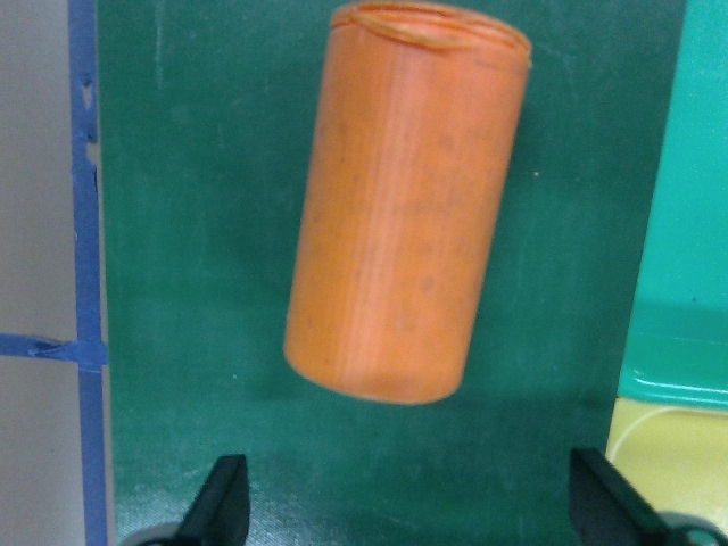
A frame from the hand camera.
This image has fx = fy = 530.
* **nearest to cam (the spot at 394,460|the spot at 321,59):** The spot at 321,59
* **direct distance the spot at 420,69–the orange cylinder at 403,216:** 3.0 centimetres
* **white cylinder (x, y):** Not found
